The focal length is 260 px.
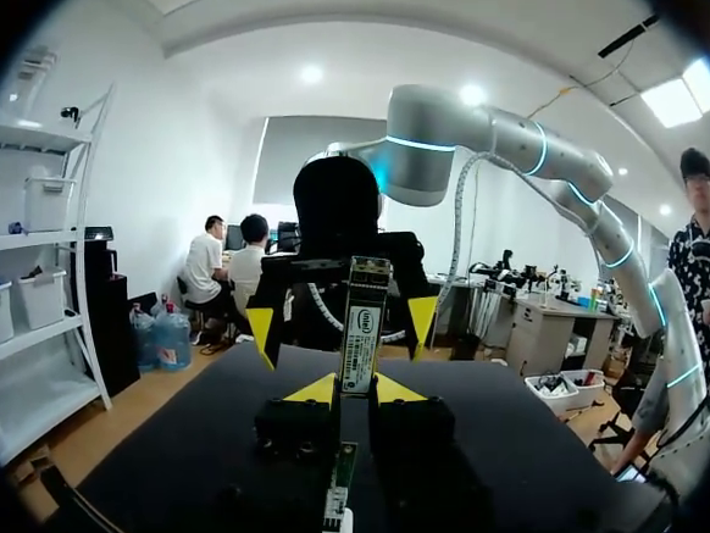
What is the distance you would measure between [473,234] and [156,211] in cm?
333.4

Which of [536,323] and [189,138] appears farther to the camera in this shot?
[189,138]

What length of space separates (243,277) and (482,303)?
2271 millimetres

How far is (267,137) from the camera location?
2.905 m

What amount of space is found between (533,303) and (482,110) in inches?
72.16

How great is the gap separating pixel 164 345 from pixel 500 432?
6.421ft

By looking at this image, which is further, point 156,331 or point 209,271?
point 209,271

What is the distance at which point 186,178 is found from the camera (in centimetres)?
209.3

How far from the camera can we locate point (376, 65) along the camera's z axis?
174.4 cm

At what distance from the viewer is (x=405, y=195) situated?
1.111 feet

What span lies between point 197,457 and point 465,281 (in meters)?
2.588

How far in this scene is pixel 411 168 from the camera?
31.3 centimetres

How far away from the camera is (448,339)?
2.692 metres

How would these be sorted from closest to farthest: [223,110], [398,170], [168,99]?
1. [398,170]
2. [168,99]
3. [223,110]

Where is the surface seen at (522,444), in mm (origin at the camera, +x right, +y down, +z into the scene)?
(263, 272, 261)

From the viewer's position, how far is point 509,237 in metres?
2.703

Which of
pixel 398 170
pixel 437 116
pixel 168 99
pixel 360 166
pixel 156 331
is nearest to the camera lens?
pixel 360 166

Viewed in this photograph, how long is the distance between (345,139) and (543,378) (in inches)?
123.84

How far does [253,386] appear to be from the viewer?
0.399 metres

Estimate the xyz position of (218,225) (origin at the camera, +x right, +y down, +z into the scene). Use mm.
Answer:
(-1274, -402, 2154)

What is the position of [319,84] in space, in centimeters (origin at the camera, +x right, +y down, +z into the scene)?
(-36.2, -186.8, 213.3)

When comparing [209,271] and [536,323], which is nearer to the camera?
[536,323]

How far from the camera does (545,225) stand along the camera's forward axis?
2.611m
